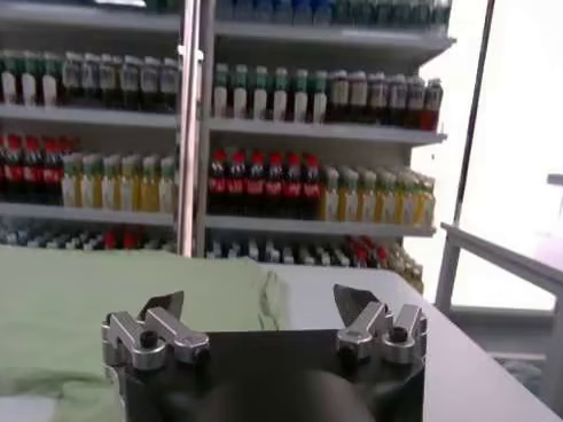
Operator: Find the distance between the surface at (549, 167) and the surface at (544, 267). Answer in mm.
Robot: 1611 mm
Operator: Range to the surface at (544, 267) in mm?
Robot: 851 mm
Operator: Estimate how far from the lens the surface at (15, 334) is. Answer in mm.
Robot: 358 mm
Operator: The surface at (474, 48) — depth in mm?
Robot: 1855 mm
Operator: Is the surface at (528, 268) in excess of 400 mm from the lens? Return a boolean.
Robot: true
